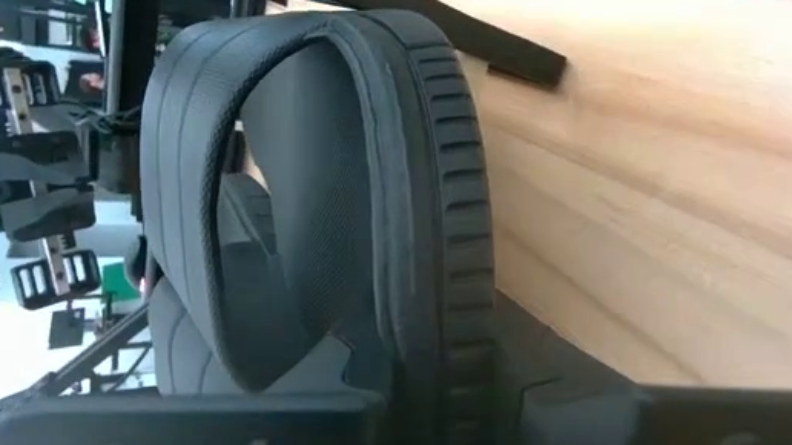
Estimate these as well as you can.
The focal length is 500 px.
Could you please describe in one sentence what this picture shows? A dark slide sandal is seen up close beside a pale wooden surface, with black and white mechanical equipment in the background.
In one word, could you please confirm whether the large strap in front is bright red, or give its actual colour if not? Black
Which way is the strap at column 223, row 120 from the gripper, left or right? left
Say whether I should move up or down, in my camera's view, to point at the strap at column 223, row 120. up
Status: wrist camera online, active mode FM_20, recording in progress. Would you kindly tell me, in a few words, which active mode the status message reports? FM_20
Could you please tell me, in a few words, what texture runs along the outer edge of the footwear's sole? Evenly spaced raised ridges
